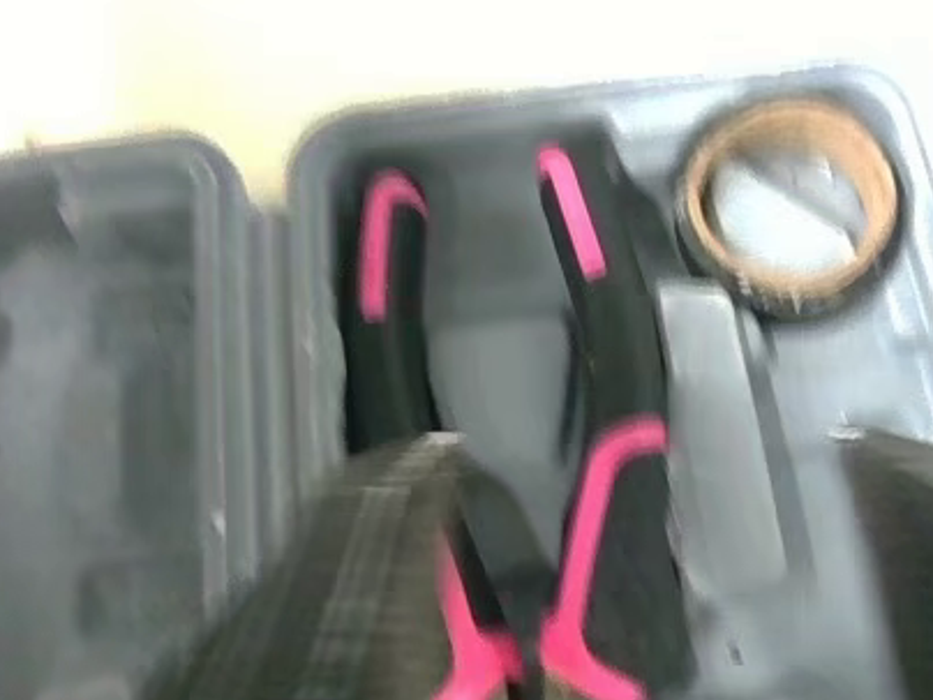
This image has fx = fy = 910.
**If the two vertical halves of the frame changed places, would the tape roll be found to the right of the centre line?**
no

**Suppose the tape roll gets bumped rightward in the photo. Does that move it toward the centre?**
no

